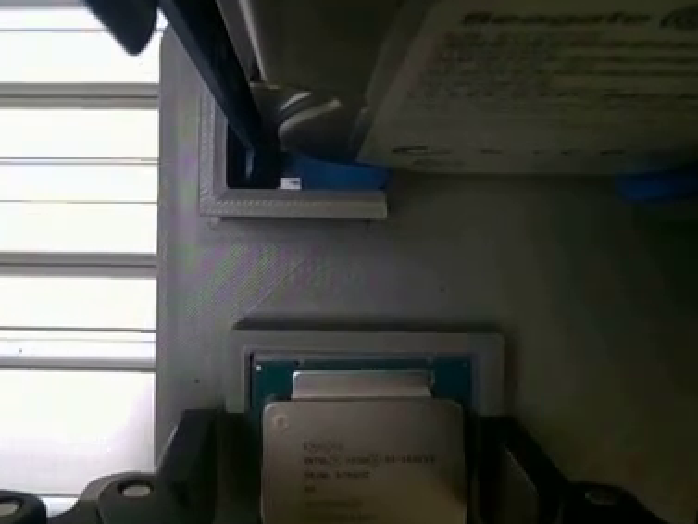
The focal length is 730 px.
**Question:** Depth reading at the point at [685, 123], in centimetres?
**Answer:** 9.6 centimeters

**Question:** which of the point at [265, 43] and the cpu seen at [363, 489] does the camera see from farther away
**Answer:** The cpu seen at [363, 489]

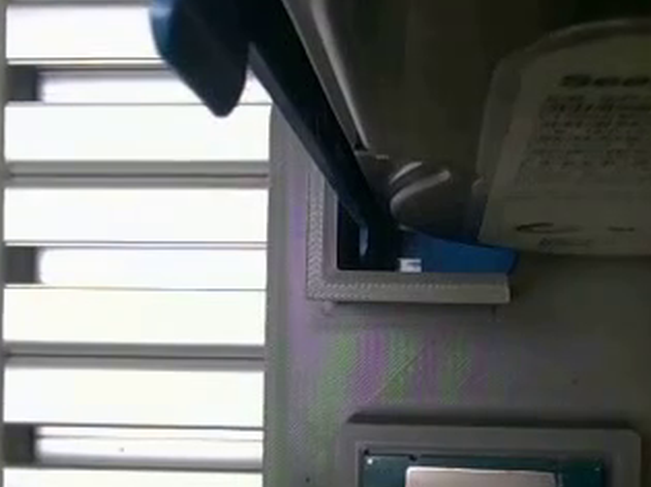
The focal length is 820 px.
**Question:** Depth reading at the point at [193, 215], in centimetres?
**Answer:** 18.3 centimeters

**Question:** which of the point at [408, 252] and the point at [153, 118] does the camera see from farther away
**Answer:** The point at [153, 118]

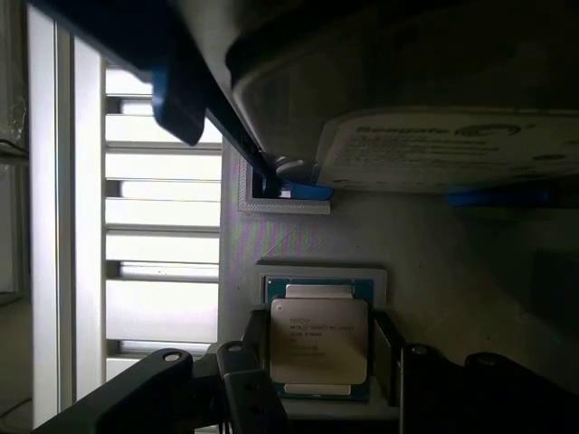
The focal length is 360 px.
**Question:** Depth reading at the cpu seen at [318, 339], in centimetres?
**Answer:** 15.0 centimeters

**Question:** which of the point at [141, 194] and the point at [379, 165] does the camera see from farther away
**Answer:** The point at [141, 194]

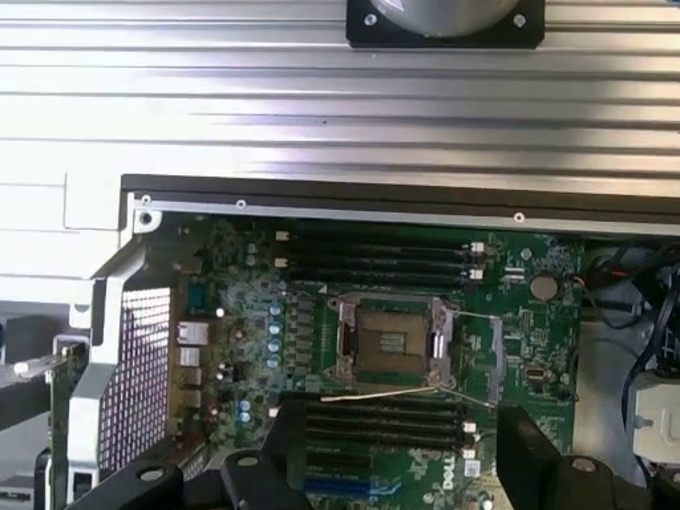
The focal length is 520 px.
**Question:** Depth reading at the green motherboard seen at [530, 330], in centimetres?
**Answer:** 39.5 centimeters

**Question:** which of the point at [583, 270] and the point at [130, 110] does the camera see from farther away
**Answer:** The point at [130, 110]

